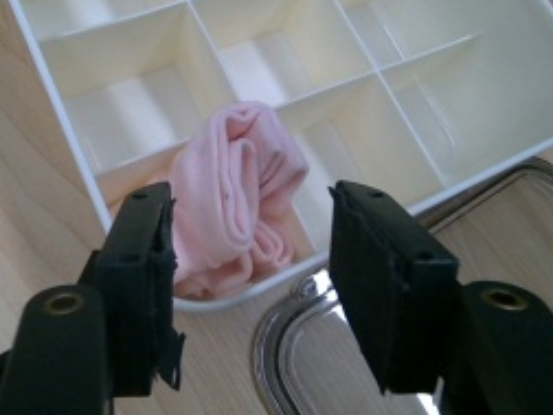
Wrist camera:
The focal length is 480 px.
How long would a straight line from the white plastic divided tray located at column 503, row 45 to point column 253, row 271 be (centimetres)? About 15.7 centimetres
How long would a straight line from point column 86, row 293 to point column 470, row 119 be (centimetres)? About 23.6 centimetres
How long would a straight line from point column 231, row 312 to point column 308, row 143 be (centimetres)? About 9.2 centimetres
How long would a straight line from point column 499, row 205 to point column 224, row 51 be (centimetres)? About 16.6 centimetres
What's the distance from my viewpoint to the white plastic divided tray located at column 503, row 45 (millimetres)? About 228 millimetres
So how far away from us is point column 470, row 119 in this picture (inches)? About 10.1 inches
